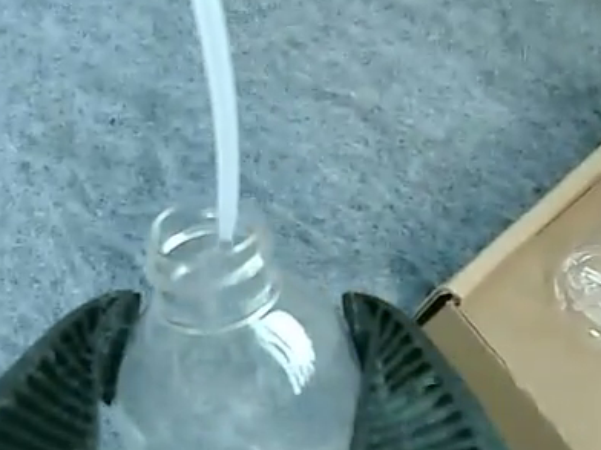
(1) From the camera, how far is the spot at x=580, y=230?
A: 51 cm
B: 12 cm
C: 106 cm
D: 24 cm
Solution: D
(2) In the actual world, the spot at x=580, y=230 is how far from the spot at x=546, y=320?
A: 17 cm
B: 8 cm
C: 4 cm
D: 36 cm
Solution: C
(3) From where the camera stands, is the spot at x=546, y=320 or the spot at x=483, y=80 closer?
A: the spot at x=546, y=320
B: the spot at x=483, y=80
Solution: A
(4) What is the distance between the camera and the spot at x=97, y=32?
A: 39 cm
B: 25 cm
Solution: B
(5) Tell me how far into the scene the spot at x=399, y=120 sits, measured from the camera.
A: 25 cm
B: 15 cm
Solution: A
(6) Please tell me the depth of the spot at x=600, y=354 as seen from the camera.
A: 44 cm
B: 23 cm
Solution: B
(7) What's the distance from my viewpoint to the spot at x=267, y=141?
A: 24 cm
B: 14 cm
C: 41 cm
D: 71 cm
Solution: A
